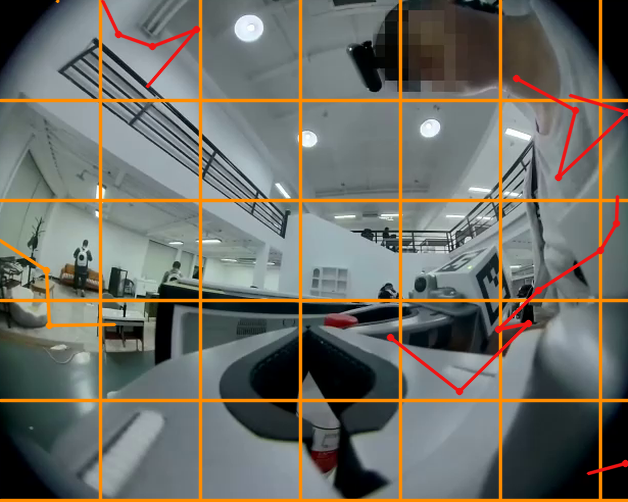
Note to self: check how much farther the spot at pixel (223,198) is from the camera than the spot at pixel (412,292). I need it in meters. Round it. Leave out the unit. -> 2.5
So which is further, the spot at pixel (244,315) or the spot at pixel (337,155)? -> spot at pixel (337,155)
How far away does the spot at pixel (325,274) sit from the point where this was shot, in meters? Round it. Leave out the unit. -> 4.2
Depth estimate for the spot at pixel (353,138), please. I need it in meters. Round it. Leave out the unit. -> 4.2
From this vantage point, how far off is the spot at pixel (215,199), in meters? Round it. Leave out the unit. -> 2.5
